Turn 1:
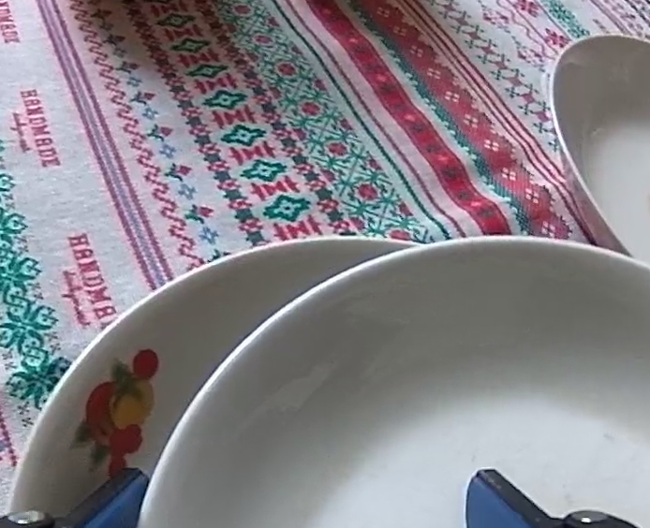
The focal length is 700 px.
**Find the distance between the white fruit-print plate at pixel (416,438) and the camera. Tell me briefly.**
It's 154 mm away.

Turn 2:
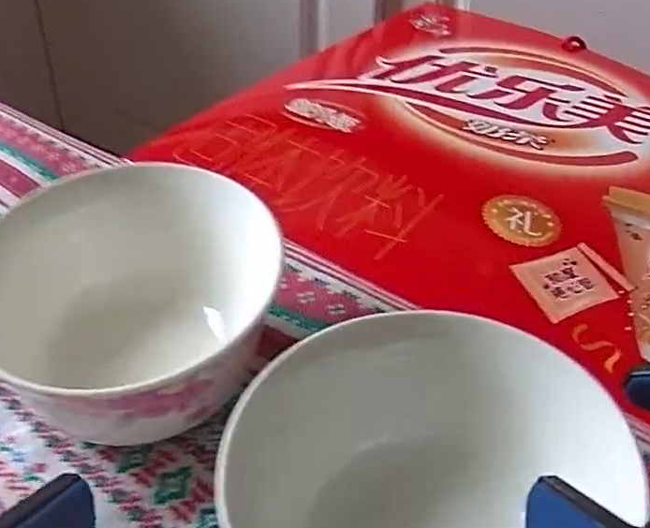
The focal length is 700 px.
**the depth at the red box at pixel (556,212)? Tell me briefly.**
Approximately 348 mm.

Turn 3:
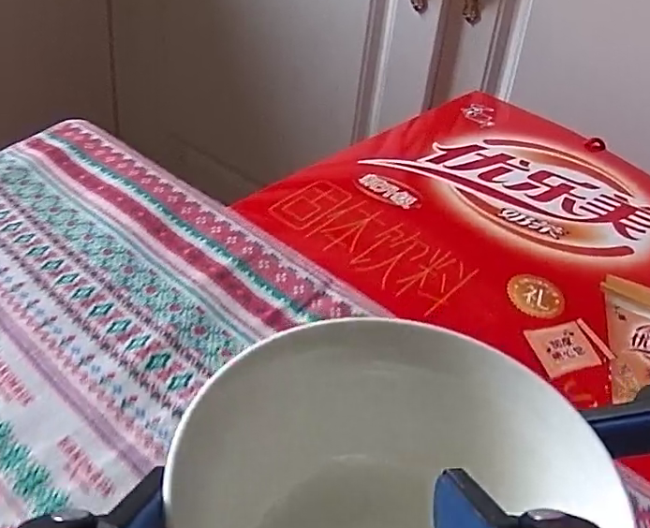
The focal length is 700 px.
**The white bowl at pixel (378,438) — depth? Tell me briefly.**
That's 179 mm.

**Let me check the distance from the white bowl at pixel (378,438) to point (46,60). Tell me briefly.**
Close to 1089 mm.

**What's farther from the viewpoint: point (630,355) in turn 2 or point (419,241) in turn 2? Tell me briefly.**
Point (419,241) in turn 2 is farther.

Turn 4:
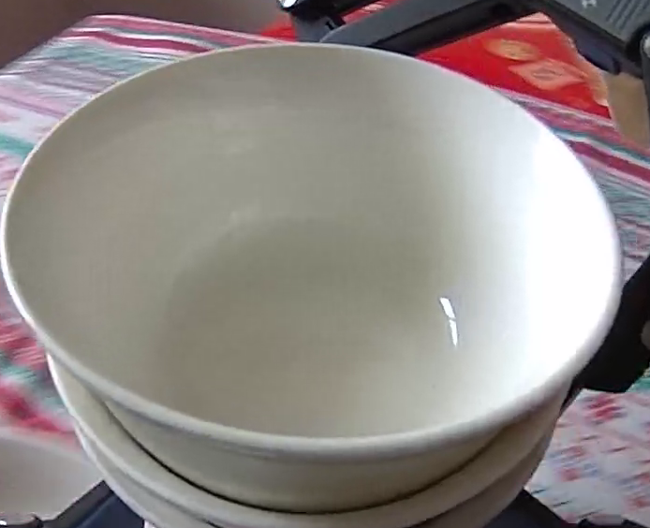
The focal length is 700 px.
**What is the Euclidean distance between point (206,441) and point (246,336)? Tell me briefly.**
Straight line: 71 mm.

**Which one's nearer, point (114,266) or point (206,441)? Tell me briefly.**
Pretty sure it's point (206,441).

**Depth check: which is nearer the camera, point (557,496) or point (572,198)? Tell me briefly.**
Point (572,198) is in front.

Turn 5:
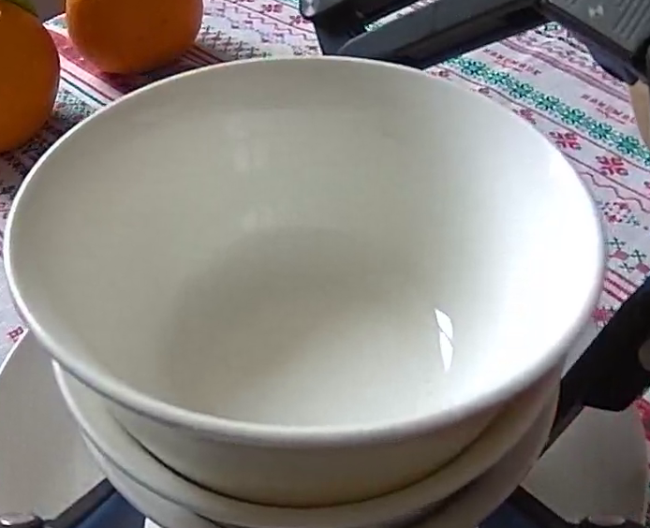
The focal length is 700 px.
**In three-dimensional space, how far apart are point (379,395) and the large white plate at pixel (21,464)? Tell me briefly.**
Around 108 mm, point to point.

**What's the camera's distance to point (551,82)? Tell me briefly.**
Looks like 383 mm.

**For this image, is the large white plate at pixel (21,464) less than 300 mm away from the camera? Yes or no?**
yes

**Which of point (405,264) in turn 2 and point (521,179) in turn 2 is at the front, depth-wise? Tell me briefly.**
Point (405,264) in turn 2 is the nearer one.

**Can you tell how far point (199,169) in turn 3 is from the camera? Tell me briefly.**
I'd estimate 1182 mm.

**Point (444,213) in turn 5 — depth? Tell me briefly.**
159 mm.

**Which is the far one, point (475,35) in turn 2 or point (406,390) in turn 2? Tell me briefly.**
Point (475,35) in turn 2 is the farther one.

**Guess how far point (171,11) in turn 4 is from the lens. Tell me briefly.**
I'd estimate 1136 mm.

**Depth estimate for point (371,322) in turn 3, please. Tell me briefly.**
Depth: 175 mm.

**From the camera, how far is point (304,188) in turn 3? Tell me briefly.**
About 504 mm.

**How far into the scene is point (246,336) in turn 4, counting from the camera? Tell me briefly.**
Looks like 156 mm.

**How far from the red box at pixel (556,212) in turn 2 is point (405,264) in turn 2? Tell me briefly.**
About 95 mm.

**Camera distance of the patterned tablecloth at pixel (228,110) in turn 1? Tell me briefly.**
Its depth is about 250 mm.

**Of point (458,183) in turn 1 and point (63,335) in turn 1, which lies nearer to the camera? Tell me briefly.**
Point (63,335) in turn 1 sits closer.

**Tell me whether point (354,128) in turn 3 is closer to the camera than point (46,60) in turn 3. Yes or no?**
yes

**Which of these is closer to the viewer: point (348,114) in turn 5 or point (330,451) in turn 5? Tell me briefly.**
Point (330,451) in turn 5, by the look of it.

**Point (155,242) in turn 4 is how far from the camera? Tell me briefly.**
I'd say 151 mm.

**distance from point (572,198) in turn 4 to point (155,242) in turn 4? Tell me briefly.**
I'd say 88 mm.

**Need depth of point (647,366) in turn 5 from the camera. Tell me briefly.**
That's 134 mm.

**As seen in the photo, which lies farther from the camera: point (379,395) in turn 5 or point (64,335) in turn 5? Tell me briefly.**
Point (379,395) in turn 5 is more distant.

